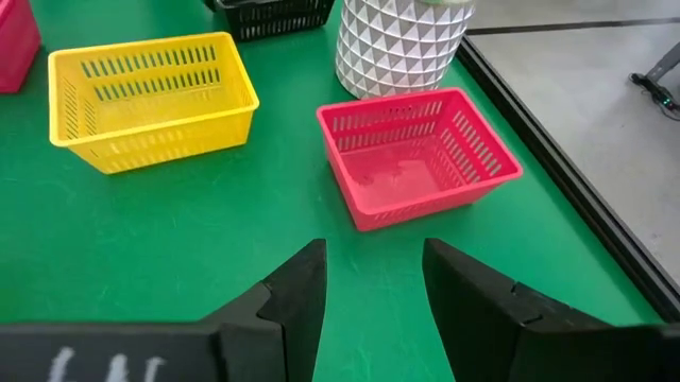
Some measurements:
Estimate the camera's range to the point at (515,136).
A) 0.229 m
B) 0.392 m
B)
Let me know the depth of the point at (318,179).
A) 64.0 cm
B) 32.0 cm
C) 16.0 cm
B)
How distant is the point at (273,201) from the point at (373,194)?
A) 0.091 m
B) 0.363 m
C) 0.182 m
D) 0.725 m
A)
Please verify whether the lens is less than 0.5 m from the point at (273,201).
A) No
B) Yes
B)
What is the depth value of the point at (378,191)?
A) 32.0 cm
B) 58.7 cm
A)
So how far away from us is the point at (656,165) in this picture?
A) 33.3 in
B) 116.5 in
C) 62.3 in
C)
